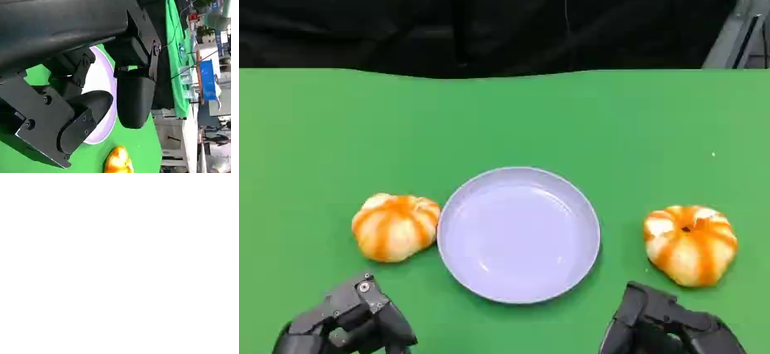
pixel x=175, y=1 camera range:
100.6 centimeters.
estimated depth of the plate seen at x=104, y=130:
42.1 centimeters.
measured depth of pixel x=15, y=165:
25.2 centimeters.
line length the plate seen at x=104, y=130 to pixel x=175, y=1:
87.5 centimeters.
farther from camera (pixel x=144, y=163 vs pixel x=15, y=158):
Pixel x=144, y=163.
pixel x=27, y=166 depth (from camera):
26.7 centimeters.
